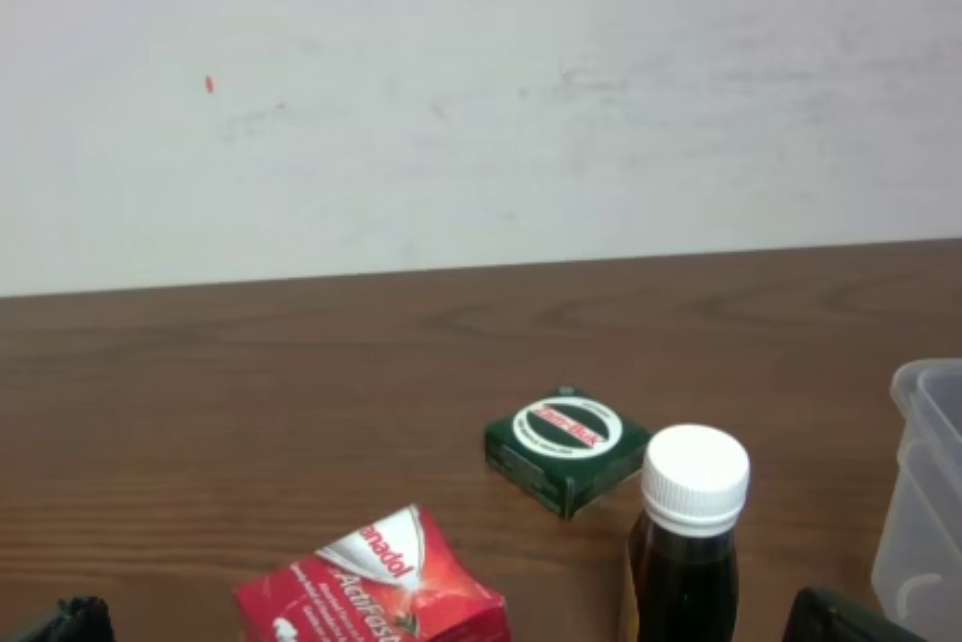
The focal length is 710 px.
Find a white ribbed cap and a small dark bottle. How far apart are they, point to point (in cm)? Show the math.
White ribbed cap: pixel (694, 460), depth ≈ 20.7 cm
Small dark bottle: pixel (679, 595), depth ≈ 21.7 cm
Gap in the image plane ≈ 4.3 cm
Depth gap = 21.7 - 20.7 = 1.0 cm
Total distance = sqrt(gap in the image plane^2 + depth gap^2) = sqrt(4.3^2 + 1.0^2) = 4.4 cm
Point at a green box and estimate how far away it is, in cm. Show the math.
Position in the image: (564, 445)
Edge pixels: (519, 410), (616, 483)
Size in the image = sqrt((616 - 519)^2 + (483 - 410)^2) = 121 px
Real size ≈ 6.4 cm
Depth = focal length * real size / size in the image = 710 * 6.4 / 121 = 37.6 cm
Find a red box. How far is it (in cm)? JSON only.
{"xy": [371, 619], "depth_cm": 26.2}
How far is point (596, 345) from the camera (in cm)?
49.0
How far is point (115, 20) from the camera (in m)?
0.544
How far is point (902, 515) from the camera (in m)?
0.271
